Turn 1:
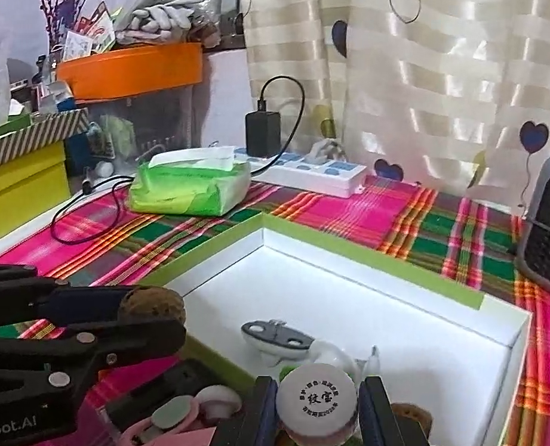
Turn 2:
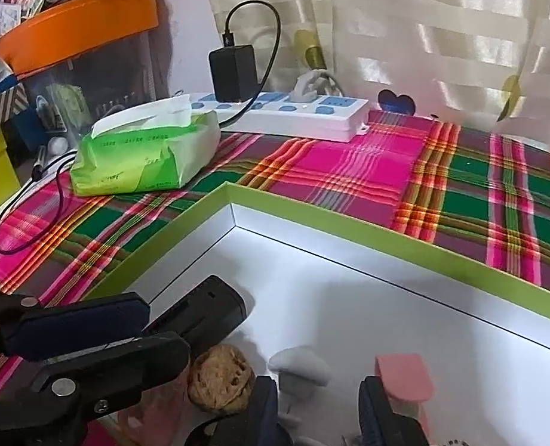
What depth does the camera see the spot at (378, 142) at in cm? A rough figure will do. 35cm.
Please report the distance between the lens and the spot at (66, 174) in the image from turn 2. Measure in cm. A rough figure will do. 39cm.
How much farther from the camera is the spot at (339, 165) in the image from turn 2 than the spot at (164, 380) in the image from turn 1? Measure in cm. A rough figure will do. 13cm.
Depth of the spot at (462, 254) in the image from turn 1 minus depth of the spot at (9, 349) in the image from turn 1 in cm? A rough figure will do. 25cm.
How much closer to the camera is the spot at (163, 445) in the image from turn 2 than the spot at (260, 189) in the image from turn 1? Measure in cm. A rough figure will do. 38cm.
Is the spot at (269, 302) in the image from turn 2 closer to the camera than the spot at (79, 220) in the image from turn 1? Yes.
